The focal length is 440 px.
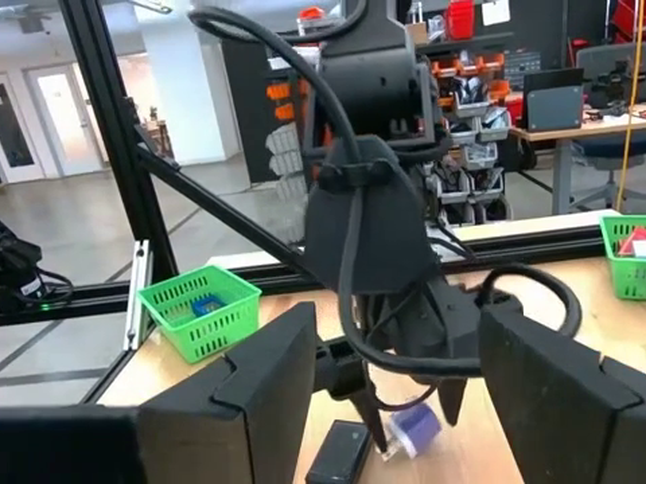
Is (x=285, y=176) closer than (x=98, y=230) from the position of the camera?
Yes

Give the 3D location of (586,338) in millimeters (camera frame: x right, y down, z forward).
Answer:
(271, 99, 427)

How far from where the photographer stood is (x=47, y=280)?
0.73 metres

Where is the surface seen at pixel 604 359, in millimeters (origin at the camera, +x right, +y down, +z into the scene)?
(47, 20, 69)

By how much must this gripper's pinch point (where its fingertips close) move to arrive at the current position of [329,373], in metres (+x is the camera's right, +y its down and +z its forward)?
(-0.014, 0.064, 0.170)

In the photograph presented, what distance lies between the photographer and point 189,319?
612 millimetres

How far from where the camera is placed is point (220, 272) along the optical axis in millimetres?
621

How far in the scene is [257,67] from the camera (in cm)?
432.7

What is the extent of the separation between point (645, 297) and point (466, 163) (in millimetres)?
1771

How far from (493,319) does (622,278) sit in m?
0.48

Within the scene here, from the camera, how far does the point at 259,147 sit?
4.58 meters

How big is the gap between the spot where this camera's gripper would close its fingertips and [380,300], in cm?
16.9

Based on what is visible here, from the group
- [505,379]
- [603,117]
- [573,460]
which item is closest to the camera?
[573,460]

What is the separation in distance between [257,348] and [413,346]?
0.628 feet

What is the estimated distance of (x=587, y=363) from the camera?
0.220 ft

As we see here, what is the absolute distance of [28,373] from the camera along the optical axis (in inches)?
83.84

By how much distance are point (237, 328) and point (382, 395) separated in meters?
0.20

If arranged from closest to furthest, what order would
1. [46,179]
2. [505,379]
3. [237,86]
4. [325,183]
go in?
[505,379]
[325,183]
[237,86]
[46,179]

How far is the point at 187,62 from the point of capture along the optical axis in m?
4.91

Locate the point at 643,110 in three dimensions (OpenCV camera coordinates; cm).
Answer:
(161.5, -66.2, 206.4)

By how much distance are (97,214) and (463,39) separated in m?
3.55

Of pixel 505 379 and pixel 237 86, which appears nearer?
pixel 505 379

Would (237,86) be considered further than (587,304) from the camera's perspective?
Yes

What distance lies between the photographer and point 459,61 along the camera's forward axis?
2007 mm

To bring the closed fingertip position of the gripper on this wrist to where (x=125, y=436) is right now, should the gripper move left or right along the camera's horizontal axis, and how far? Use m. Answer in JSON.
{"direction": "left", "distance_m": 0.034}

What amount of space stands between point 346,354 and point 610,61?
2.94 metres

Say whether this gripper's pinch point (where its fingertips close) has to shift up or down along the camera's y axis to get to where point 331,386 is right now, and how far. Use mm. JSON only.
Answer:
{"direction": "down", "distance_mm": 74}
